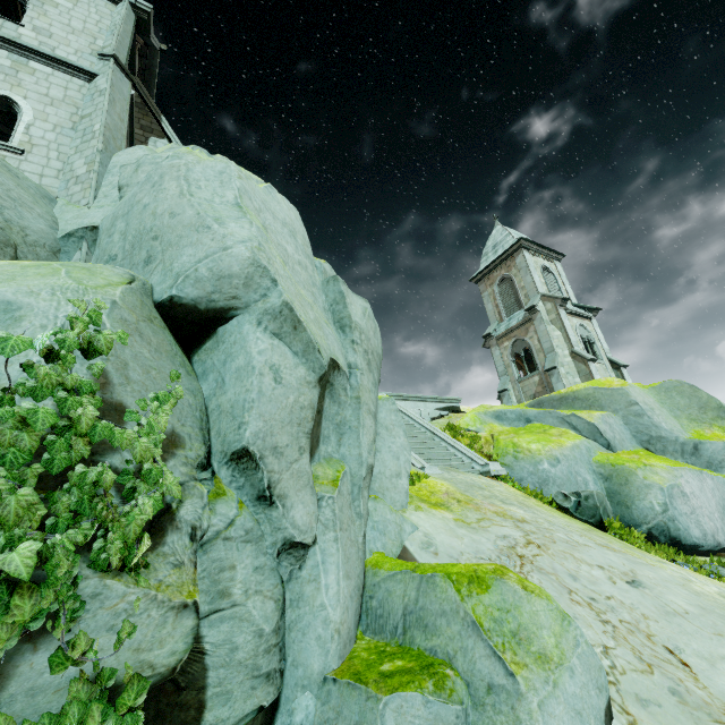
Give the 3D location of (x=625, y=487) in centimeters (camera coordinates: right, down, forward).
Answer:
(876, 417, 1206)

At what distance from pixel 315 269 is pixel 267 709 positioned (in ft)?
20.4

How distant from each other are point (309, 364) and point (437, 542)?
3.88m

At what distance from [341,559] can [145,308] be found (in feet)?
12.0

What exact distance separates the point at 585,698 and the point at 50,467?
200 inches

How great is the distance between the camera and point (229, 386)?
4137 mm

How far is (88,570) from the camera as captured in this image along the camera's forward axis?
2158 millimetres

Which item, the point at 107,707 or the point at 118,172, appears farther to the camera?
the point at 118,172

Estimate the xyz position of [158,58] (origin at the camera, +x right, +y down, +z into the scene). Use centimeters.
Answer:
(-1142, -1699, 2025)

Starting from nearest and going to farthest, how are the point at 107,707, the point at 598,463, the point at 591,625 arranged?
the point at 107,707, the point at 591,625, the point at 598,463

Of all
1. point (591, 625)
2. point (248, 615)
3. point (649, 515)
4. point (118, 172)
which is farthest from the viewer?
point (649, 515)

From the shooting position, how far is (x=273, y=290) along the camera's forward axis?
4.43 m

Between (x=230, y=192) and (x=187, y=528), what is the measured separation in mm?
4288

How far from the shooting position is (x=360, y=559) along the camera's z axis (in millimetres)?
4996

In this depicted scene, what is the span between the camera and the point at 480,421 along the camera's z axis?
1664 centimetres

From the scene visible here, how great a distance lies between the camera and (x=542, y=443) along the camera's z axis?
44.6ft

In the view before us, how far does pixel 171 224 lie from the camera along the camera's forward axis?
181 inches

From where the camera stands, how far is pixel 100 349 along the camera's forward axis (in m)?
2.58

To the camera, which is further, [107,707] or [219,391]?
[219,391]

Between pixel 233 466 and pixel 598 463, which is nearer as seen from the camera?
pixel 233 466

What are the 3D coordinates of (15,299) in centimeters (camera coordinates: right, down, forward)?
(-275, -50, 287)

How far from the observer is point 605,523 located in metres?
9.13

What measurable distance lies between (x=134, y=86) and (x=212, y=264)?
19.2m
